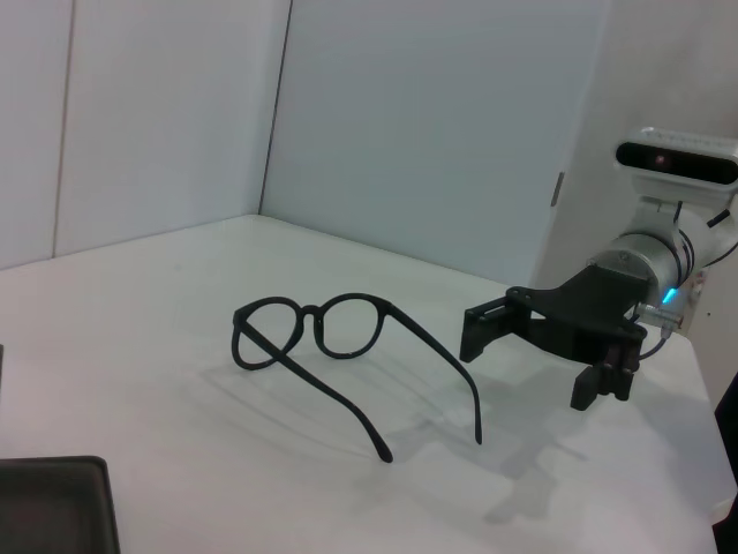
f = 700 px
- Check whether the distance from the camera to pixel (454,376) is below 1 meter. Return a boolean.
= True
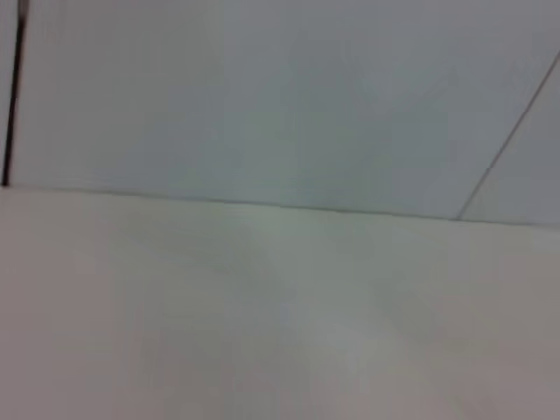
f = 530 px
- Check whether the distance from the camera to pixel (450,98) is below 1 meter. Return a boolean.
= True
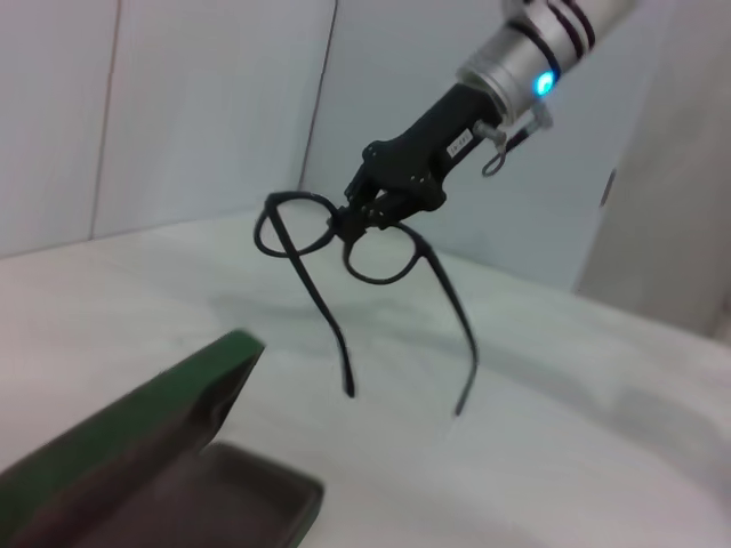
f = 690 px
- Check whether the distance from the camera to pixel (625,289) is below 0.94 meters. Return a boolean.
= False
